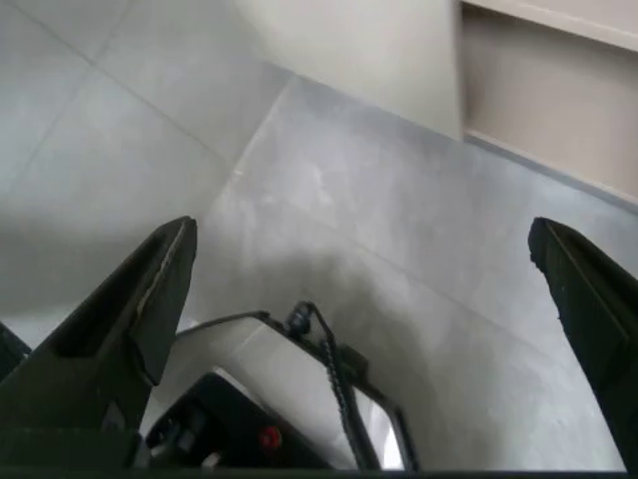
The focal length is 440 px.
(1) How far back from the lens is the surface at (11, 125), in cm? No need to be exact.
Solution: 57 cm
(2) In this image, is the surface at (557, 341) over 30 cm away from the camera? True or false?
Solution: True
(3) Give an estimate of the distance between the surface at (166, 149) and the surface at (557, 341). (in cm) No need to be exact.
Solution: 73 cm
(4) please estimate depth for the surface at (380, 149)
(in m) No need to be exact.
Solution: 0.85 m
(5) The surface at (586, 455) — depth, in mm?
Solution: 607 mm
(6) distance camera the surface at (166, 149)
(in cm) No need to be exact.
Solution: 79 cm
